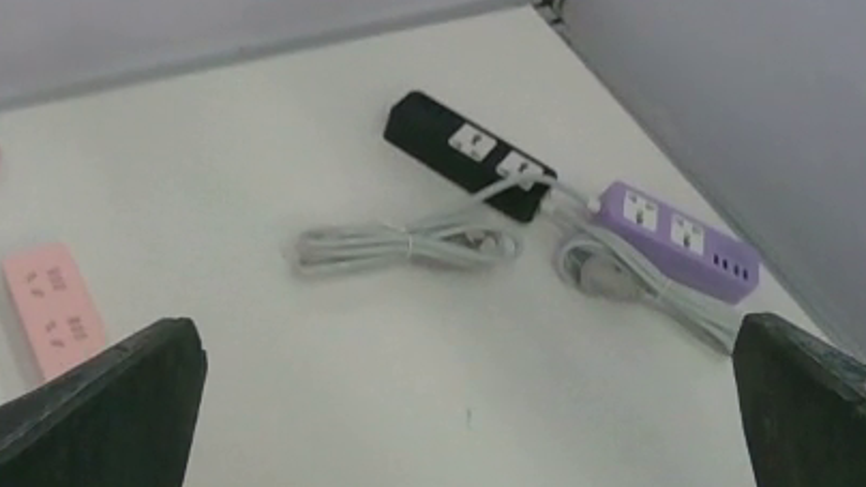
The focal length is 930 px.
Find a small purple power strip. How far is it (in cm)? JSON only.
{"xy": [695, 252], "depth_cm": 81.5}
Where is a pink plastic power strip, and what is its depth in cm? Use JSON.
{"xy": [65, 327], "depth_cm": 60.2}
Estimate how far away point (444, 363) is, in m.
0.709
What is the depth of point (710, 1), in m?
0.955
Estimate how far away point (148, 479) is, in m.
0.124
